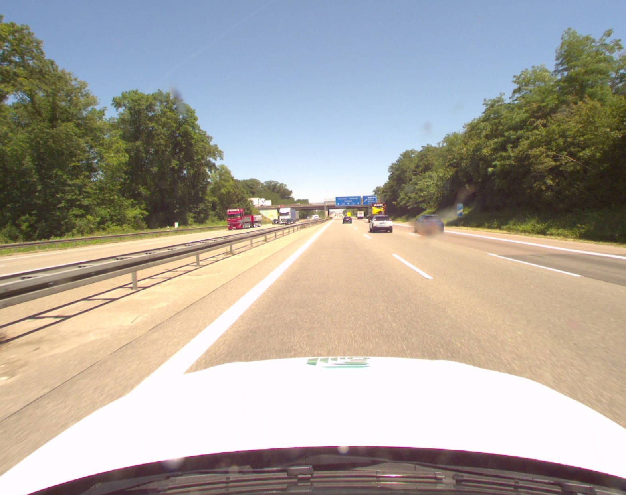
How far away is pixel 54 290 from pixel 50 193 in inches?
2120

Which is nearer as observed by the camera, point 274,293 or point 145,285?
point 274,293

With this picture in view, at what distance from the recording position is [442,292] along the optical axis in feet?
25.2

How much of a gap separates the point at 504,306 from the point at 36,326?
742cm

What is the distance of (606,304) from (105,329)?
791cm

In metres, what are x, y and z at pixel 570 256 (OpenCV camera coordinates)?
(9.33, 0.29, 13.66)

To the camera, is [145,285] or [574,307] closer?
[574,307]

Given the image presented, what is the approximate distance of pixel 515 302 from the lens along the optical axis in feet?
21.7

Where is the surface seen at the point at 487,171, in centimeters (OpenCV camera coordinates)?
(2002, -861, 4276)

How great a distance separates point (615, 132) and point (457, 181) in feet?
116

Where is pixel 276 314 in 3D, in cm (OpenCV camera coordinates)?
(-57, 104, 646)

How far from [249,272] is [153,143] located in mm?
68894

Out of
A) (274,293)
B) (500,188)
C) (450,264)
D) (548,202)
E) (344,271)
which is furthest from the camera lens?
(500,188)

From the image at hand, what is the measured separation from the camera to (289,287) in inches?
342

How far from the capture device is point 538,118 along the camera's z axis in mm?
37438

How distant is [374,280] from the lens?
362 inches

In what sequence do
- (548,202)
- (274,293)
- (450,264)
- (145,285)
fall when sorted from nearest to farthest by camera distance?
(274,293) → (145,285) → (450,264) → (548,202)

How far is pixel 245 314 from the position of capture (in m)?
6.43

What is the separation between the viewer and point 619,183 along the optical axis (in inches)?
913

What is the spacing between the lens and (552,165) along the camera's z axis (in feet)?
87.8

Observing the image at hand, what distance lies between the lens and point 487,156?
41191 mm

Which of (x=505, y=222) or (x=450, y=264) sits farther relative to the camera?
(x=505, y=222)

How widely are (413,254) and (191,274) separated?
8371mm
